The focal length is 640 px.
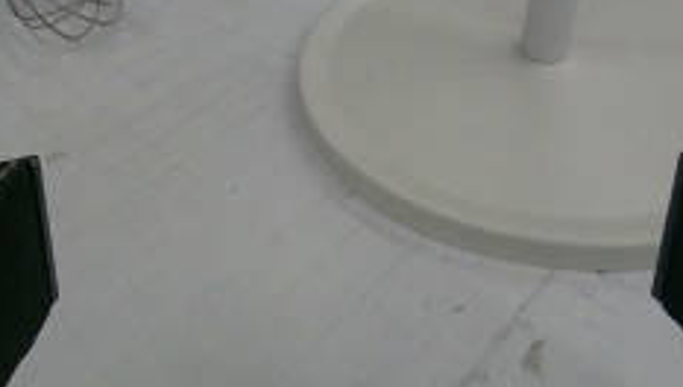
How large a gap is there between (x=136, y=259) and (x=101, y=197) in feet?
0.126

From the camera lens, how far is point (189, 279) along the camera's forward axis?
0.209 metres

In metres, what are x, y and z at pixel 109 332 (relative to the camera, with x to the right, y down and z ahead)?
(-0.073, 0.044, 0.197)

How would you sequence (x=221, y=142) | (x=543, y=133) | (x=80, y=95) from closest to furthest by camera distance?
1. (x=543, y=133)
2. (x=221, y=142)
3. (x=80, y=95)

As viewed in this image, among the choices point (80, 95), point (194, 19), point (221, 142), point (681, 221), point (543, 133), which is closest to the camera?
point (681, 221)

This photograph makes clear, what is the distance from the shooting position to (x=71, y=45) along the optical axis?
324mm

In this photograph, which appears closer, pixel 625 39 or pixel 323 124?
pixel 323 124

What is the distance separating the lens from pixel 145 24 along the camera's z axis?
0.333 m

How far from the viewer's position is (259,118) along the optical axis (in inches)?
10.50

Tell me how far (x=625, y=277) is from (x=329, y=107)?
0.118m

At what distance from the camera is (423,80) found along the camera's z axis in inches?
10.10

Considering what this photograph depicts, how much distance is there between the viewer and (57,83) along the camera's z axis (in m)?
0.299

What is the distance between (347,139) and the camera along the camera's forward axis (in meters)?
0.236

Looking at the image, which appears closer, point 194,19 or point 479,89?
point 479,89

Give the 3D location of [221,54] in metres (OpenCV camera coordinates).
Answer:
(-0.059, -0.069, 0.306)

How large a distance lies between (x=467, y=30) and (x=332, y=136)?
0.088 meters

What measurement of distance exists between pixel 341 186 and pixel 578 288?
0.085m

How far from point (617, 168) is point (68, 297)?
186mm

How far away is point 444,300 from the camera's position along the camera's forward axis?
19.7 centimetres

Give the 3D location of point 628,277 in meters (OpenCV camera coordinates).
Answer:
(0.085, 0.025, 0.200)

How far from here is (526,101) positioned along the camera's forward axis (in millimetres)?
245
